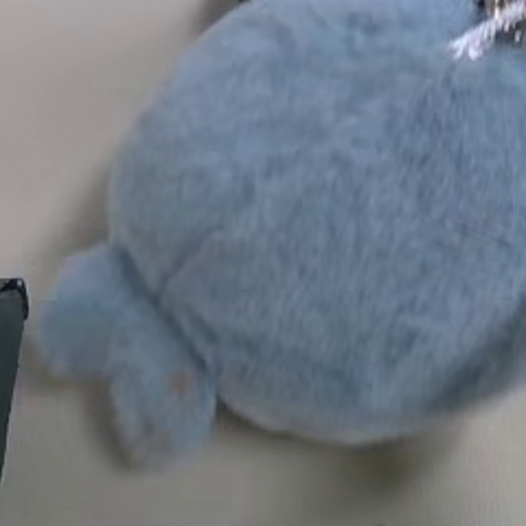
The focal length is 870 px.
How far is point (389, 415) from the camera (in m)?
0.12
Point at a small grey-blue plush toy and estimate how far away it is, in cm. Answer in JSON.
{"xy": [371, 218], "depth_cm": 11.1}
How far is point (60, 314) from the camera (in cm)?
13.4
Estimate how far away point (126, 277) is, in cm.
13.1
